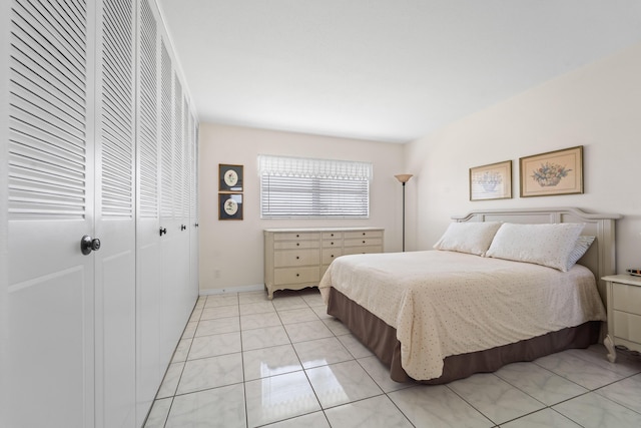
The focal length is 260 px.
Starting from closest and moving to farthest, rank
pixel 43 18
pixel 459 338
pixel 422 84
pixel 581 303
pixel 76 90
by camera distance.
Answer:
pixel 43 18
pixel 76 90
pixel 459 338
pixel 581 303
pixel 422 84

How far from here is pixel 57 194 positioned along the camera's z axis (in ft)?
2.34

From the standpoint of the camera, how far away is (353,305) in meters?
2.43

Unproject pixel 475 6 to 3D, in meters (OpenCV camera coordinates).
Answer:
(1.02, -1.36, 1.72)

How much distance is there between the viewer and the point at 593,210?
92.4 inches

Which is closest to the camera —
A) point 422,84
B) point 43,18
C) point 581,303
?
point 43,18

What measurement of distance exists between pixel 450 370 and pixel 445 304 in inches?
17.9

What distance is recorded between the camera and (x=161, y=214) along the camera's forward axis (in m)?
1.78

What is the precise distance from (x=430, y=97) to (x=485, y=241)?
1.72m

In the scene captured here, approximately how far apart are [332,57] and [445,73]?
1.13 m

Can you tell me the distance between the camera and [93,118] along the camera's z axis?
2.90 ft

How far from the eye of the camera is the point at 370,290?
6.89 ft

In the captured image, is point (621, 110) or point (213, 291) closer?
point (621, 110)

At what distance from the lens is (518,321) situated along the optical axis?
1879 millimetres

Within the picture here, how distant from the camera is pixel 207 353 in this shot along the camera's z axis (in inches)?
84.2

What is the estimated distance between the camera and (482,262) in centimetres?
238

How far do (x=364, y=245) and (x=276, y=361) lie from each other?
7.54 feet

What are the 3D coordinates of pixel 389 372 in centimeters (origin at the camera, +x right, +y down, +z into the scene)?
(49, 114, 188)

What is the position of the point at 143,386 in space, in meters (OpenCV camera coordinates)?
(-0.93, 0.91, 1.38)

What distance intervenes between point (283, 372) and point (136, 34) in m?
2.23

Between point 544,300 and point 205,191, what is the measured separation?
3.88 metres

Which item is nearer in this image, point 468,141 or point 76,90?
point 76,90

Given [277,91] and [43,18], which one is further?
[277,91]
